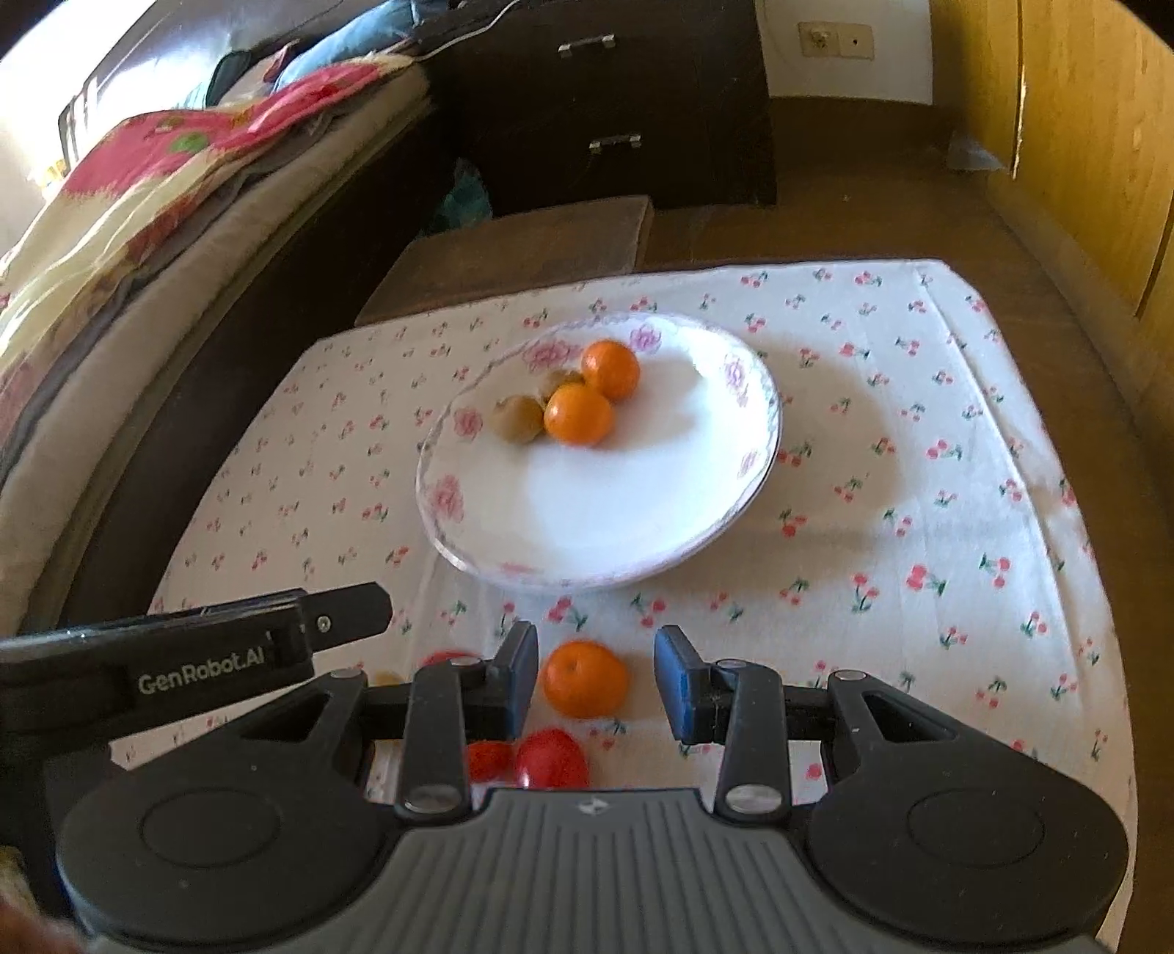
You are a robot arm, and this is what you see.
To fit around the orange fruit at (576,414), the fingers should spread 0.036 meters.
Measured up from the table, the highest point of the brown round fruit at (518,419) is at 0.029 meters.
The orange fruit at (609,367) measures 0.035 meters across.
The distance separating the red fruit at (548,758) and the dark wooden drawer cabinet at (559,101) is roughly 0.971 meters.
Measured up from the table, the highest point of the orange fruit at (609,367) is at 0.036 meters.
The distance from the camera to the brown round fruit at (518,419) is 0.293 meters.
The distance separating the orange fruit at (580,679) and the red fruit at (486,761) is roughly 0.050 meters.
